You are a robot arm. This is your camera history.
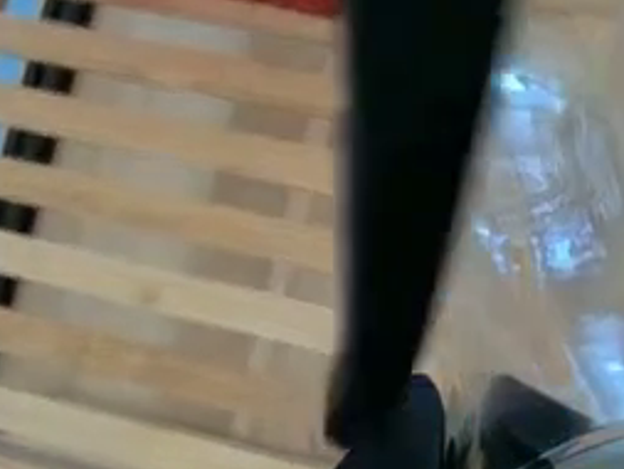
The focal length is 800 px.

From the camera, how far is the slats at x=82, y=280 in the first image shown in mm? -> 292
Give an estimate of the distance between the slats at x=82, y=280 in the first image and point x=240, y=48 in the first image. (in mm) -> 101
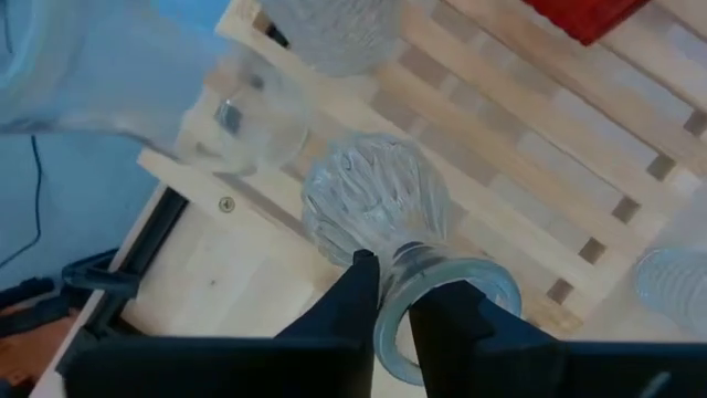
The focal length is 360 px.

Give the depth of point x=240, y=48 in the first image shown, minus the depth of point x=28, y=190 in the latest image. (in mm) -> -979
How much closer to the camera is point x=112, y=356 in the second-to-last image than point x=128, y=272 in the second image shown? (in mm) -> 81
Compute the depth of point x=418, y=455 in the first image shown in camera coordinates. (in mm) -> 77
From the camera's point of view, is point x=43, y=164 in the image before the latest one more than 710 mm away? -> no
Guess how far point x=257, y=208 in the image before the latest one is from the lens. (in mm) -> 289
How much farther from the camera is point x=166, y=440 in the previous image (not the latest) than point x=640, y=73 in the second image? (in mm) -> 103
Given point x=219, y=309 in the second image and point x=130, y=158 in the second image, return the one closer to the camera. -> point x=219, y=309 in the second image
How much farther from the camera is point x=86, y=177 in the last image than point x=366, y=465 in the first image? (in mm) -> 1181
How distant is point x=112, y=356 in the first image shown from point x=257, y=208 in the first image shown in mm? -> 73
